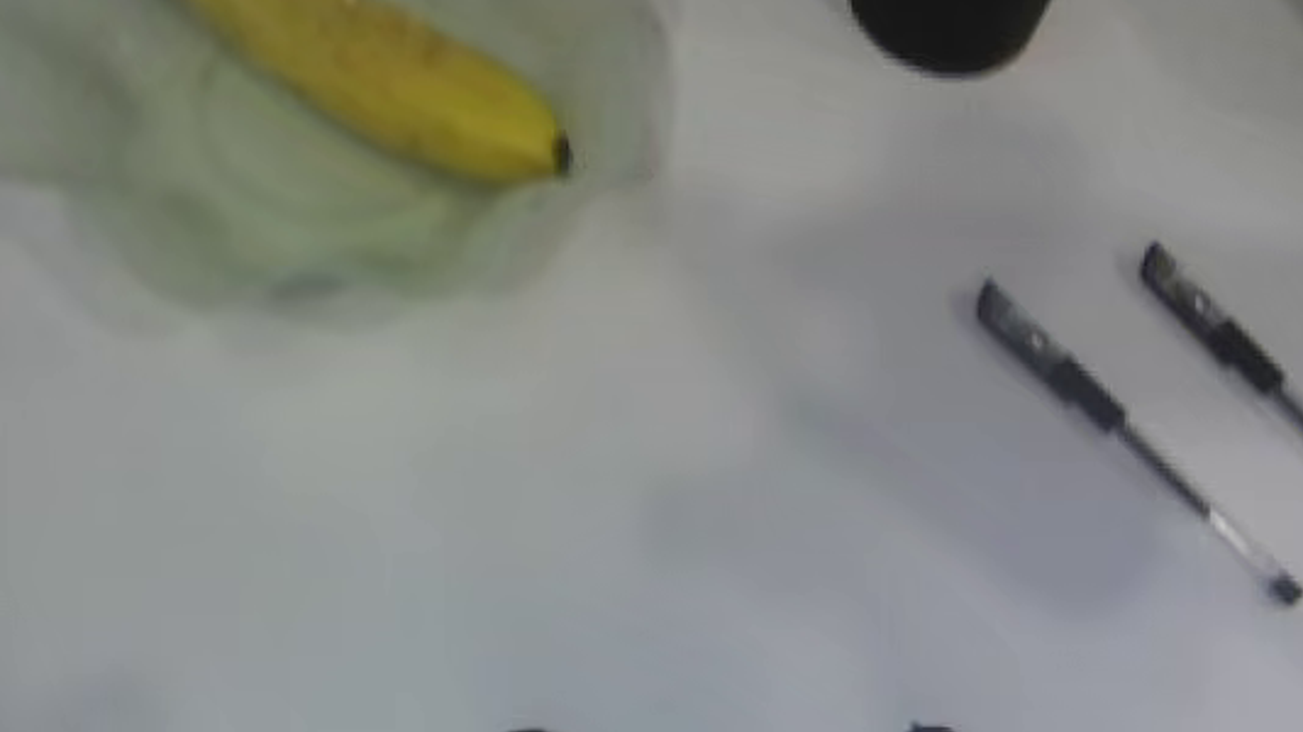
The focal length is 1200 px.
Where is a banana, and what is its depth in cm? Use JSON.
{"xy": [396, 81], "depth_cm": 38.9}
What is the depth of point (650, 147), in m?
0.44
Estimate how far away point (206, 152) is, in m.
0.41
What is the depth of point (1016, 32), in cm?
46.2
